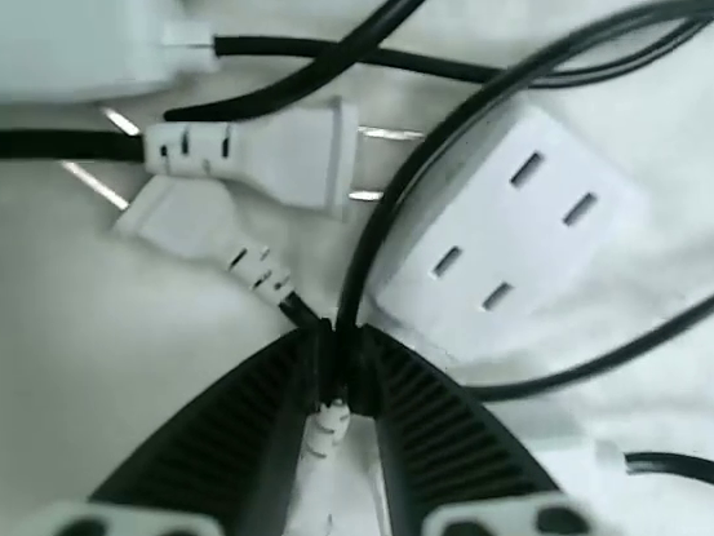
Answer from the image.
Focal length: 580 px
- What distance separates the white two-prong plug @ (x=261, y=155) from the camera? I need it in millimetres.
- The camera is 117 millimetres from the white two-prong plug @ (x=261, y=155).
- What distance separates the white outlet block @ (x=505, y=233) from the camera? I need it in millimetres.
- The camera is 118 millimetres from the white outlet block @ (x=505, y=233).
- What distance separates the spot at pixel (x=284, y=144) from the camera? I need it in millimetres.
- The camera is 116 millimetres from the spot at pixel (x=284, y=144).
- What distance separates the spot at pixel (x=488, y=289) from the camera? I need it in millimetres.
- The camera is 123 millimetres from the spot at pixel (x=488, y=289).
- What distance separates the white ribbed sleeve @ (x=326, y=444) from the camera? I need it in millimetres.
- The camera is 133 millimetres from the white ribbed sleeve @ (x=326, y=444).
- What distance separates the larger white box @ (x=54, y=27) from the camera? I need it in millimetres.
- The camera is 97 millimetres from the larger white box @ (x=54, y=27).
